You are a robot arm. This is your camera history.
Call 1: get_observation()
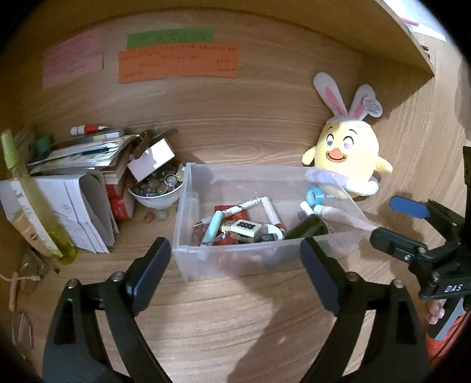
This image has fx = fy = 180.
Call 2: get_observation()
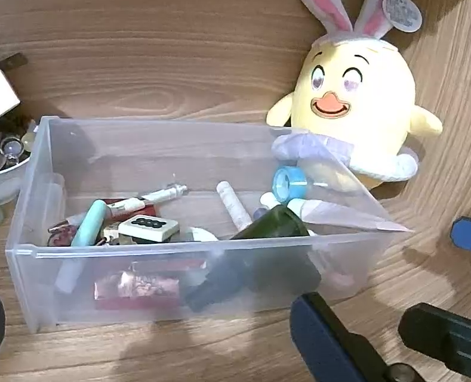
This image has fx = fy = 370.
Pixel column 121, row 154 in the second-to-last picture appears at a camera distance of 9.1 inches.
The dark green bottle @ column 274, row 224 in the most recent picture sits 9.9 inches from the camera.
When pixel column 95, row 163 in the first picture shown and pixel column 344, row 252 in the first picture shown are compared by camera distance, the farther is pixel column 344, row 252 in the first picture shown.
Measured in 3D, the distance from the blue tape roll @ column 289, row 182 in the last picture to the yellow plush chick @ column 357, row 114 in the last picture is 4.0 inches.
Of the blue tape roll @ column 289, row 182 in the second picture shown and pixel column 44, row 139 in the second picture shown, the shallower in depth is pixel column 44, row 139 in the second picture shown.
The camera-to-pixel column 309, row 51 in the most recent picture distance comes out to 17.8 inches.
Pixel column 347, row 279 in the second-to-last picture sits 2.6 inches from the camera.
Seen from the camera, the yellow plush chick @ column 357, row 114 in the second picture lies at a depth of 14.0 inches.
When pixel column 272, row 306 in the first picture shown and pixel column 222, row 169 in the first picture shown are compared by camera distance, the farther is pixel column 222, row 169 in the first picture shown.
